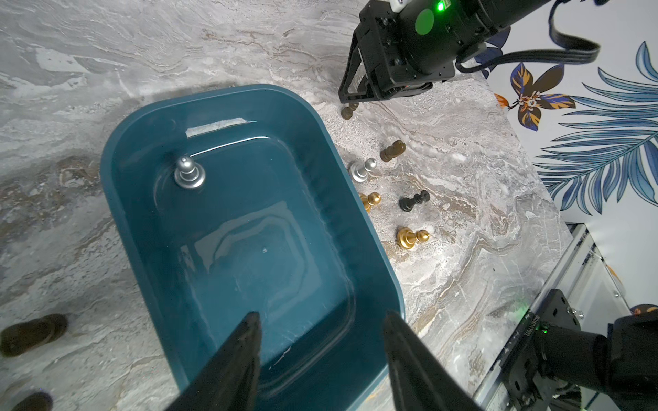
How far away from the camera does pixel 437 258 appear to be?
0.315 meters

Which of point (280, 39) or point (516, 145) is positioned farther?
point (516, 145)

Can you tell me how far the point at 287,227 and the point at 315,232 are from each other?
3.1 centimetres

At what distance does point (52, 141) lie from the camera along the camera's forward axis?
17.7 centimetres

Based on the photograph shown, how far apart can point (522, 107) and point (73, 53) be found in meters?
0.697

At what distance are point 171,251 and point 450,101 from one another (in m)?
0.457

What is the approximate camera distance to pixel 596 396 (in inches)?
12.75

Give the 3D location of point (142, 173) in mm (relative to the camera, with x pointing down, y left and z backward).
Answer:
(-24, 147, -177)

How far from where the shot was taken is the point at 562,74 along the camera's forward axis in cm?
42.4

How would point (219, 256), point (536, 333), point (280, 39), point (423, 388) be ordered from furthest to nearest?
point (536, 333) → point (280, 39) → point (219, 256) → point (423, 388)

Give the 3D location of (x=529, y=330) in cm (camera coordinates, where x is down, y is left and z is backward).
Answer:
(16.7, -28.7, -34.6)

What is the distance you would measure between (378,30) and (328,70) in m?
0.129

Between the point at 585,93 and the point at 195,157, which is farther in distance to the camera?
the point at 585,93

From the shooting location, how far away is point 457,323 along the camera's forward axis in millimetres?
304

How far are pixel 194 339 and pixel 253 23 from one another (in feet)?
1.049

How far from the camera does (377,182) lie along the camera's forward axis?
0.987ft

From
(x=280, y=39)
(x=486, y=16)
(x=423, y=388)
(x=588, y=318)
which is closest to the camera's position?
(x=423, y=388)

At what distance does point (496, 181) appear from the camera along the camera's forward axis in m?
0.408

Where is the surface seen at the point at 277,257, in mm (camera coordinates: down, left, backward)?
(46, 51, -226)

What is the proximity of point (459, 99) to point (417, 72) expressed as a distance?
283 millimetres

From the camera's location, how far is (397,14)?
0.638 feet

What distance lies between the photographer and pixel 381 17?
0.621 ft

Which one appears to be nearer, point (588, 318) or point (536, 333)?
point (536, 333)
